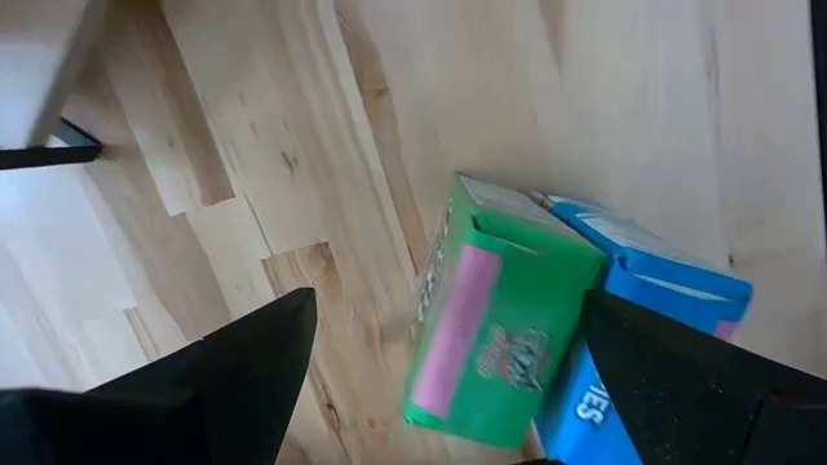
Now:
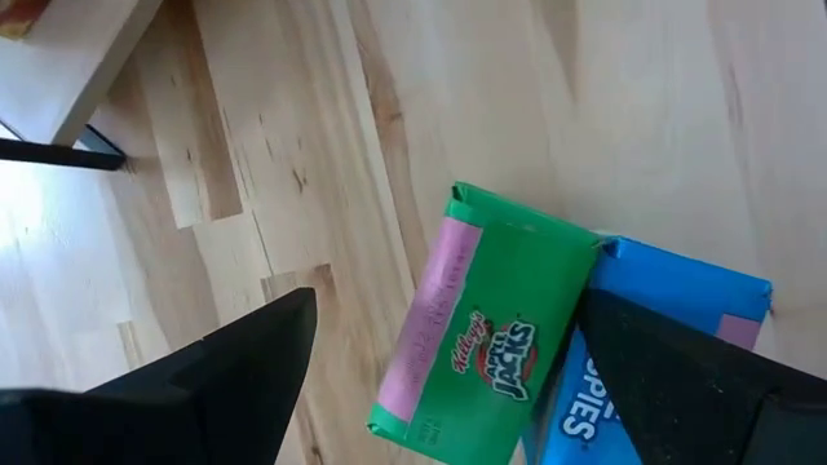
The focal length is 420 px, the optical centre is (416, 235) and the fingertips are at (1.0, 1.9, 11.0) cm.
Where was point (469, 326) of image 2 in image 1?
[493, 339]
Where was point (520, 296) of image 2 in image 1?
[535, 311]
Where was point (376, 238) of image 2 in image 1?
[371, 214]
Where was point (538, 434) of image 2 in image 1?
[548, 413]
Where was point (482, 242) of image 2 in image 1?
[502, 268]
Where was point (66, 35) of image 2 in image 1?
[23, 28]
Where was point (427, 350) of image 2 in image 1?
[455, 360]
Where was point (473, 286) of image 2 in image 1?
[495, 306]
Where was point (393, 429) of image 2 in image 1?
[426, 420]
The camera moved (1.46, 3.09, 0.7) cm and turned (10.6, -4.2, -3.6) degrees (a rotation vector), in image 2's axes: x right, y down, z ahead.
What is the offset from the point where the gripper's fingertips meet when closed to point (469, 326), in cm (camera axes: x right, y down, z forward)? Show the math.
Same point in image 1: (493, 339)
Lens distortion: small
Corrected for the turn = (493, 339) rotated by (-10.6, 4.2, 3.6) degrees = (522, 435)
Parallax in y = 435 - 326 = 109 px
Pixels from centre = 435 - 235 = 200 px
Depth = (focal length × move down - pixels from centre × move ahead) / parallax = (420 × 3.09 - 200 × 0.7) / 109 = (1297.8 - 140) / 109 = 1157.8 / 109 = 10.6 cm
Right of the camera = (x - centre x) × depth / focal length = (469 - 416) × 10.6 / 420 = 1.3 cm
Down from the camera = (y - centre y) × depth / focal length = (326 - 235) × 10.6 / 420 = 2.3 cm
Offset = (right, down, depth) - fingertips = (1.3, 2.3, 10.6) - (1.0, 1.9, 11.0) = (0.3, 0.4, -0.4) cm
Between the fingers? yes
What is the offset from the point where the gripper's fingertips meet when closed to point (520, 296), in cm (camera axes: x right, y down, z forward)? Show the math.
Same point in image 1: (535, 311)
Lens distortion: small
Corrected for the turn = (535, 311) rotated by (-10.6, 4.2, 3.6) degrees = (569, 407)
Parallax in y = 407 - 296 = 111 px
Pixels from centre = 407 - 235 = 172 px
Depth = (focal length × move down - pixels from centre × move ahead) / parallax = (420 × 3.09 - 172 × 0.7) / 111 = (1297.8 - 120.4) / 111 = 1177.4 / 111 = 10.6 cm
Right of the camera = (x - centre x) × depth / focal length = (520 - 416) × 10.6 / 420 = 2.6 cm
Down from the camera = (y - centre y) × depth / focal length = (296 - 235) × 10.6 / 420 = 1.5 cm
Offset = (right, down, depth) - fingertips = (2.6, 1.5, 10.6) - (1.0, 1.9, 11.0) = (1.6, -0.4, -0.4) cm
Between the fingers? yes
